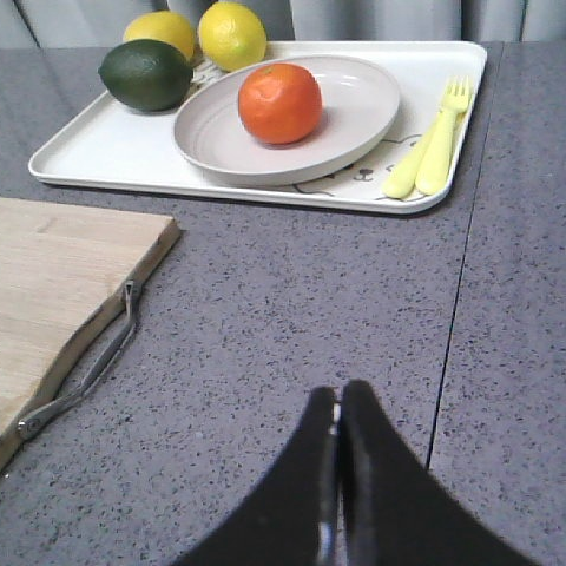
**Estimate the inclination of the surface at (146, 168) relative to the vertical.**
90 deg

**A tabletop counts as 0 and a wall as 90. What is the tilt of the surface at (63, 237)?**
1 deg

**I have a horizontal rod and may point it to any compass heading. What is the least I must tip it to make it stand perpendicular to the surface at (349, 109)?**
89 deg

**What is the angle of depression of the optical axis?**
43 deg

